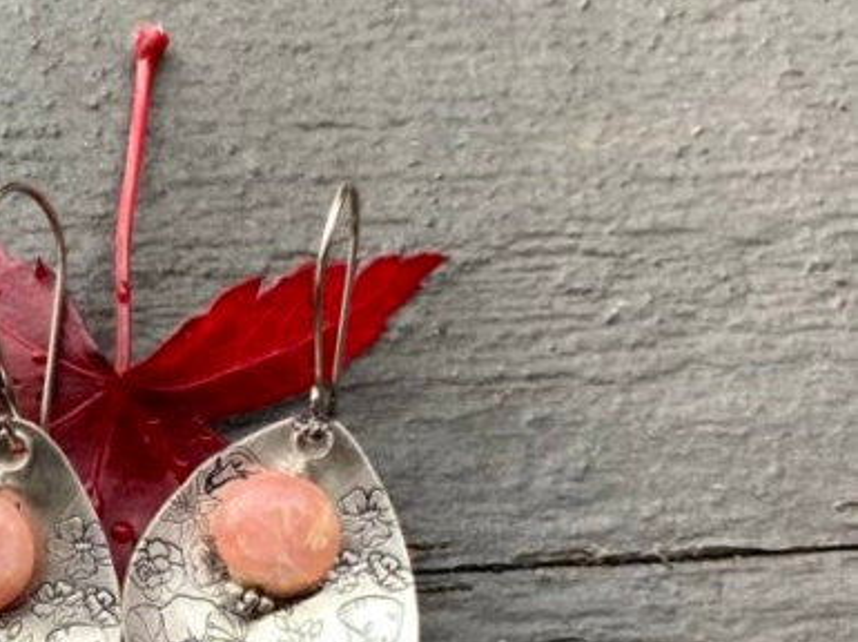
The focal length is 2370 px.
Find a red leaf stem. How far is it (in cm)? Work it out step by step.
Pixel: (132, 170)
Endpoints: (119, 371), (150, 27)
Apparent size = sqrt((150 - 119)**2 + (371 - 27)**2) = 345 px
Physical size ~ 2.8 cm
Distance = focal length * physical size / apparent size = 2370 * 2.8 / 345 = 19.2 cm
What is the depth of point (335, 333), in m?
0.183
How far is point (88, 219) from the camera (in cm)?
18.9
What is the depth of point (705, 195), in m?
0.198
